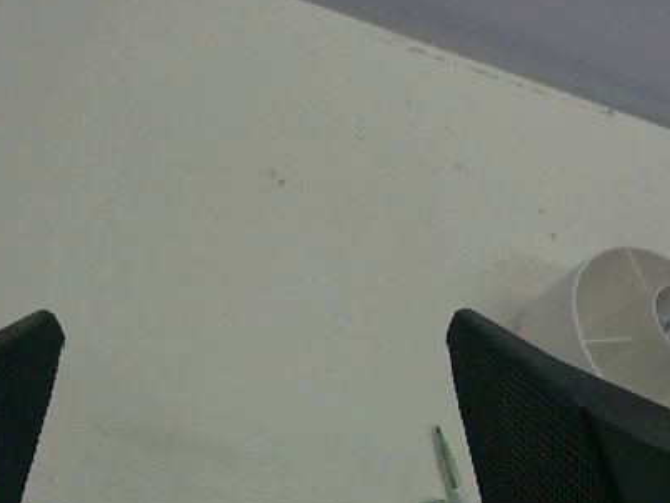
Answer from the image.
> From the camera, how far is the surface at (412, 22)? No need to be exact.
73cm
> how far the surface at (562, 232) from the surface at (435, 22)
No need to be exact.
28cm
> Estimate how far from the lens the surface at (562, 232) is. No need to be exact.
63cm
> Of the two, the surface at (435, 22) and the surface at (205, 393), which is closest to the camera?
the surface at (205, 393)
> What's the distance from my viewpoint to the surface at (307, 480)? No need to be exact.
43cm
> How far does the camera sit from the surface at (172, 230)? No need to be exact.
49cm
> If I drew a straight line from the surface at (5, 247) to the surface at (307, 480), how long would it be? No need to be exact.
26cm
